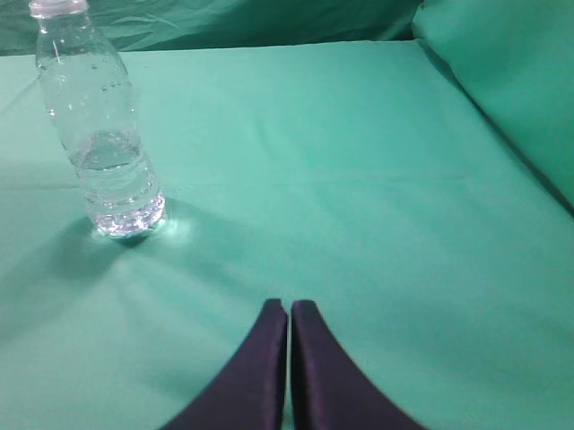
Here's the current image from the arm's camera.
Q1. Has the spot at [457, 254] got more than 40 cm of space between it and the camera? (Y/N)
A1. N

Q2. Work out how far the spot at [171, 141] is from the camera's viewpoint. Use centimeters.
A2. 44.5 cm

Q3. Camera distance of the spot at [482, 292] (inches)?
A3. 10.7 in

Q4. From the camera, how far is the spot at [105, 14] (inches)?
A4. 26.1 in

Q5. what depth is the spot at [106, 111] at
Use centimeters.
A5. 26.8 cm

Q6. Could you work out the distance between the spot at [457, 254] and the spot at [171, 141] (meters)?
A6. 0.292 m

